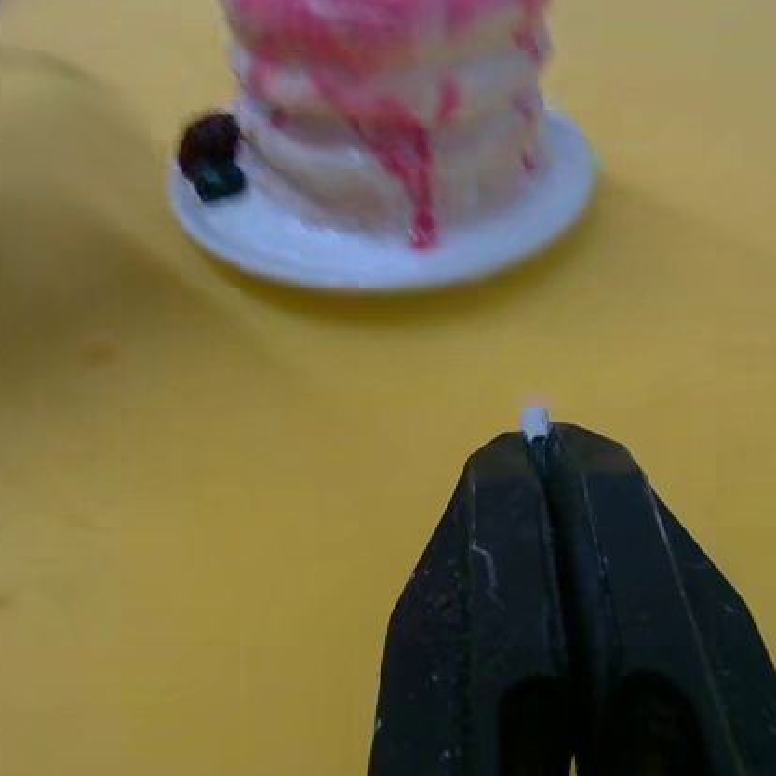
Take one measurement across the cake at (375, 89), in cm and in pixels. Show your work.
Real size ≈ 7.3 cm
Opposite edges: (242, 89), (538, 89)
Size in pixels = 538 − 242 = 296 px
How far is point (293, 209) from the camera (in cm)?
19.1
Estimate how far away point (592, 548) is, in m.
0.07
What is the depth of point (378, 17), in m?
0.16
